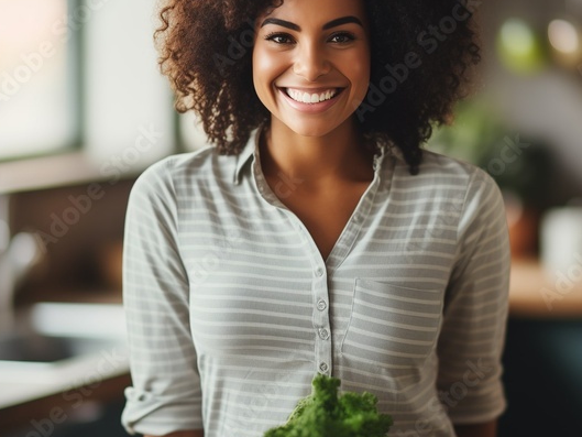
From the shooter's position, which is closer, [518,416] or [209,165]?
[209,165]

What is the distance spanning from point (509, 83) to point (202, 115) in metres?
2.68

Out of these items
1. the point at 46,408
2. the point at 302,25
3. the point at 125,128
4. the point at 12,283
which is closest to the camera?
the point at 302,25

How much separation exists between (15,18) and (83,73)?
43cm

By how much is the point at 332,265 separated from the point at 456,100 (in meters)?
0.38

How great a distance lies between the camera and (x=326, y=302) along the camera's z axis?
1630mm

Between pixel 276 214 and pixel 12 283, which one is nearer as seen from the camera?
pixel 276 214

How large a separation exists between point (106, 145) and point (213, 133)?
2.12 metres

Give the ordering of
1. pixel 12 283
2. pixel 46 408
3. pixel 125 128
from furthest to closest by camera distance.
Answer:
pixel 125 128, pixel 12 283, pixel 46 408

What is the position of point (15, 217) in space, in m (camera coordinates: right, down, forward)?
(-0.72, 0.00, 3.28)

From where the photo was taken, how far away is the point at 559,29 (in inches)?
165

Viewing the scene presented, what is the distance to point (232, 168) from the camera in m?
1.74

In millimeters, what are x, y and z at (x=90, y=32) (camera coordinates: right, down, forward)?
(-616, -573, 3837)

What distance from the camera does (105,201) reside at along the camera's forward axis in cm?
372

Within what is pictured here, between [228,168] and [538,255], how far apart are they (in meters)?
2.55

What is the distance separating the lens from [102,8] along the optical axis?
12.5ft

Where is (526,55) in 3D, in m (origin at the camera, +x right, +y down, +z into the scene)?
(0.80, -0.56, 4.18)

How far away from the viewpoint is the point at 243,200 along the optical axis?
1701 millimetres

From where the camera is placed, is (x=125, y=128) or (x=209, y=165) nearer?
(x=209, y=165)

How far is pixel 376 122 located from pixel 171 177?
32cm

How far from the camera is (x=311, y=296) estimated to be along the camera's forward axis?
163 centimetres

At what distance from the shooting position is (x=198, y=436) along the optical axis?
1738mm

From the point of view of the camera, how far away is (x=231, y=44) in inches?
69.7
